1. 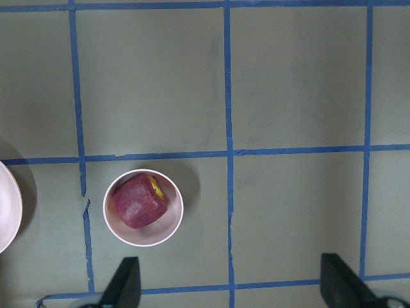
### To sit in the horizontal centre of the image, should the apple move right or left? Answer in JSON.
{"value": "right"}

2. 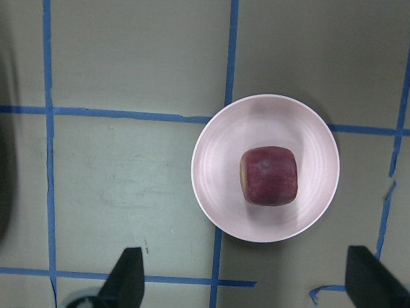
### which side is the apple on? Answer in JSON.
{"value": "right"}

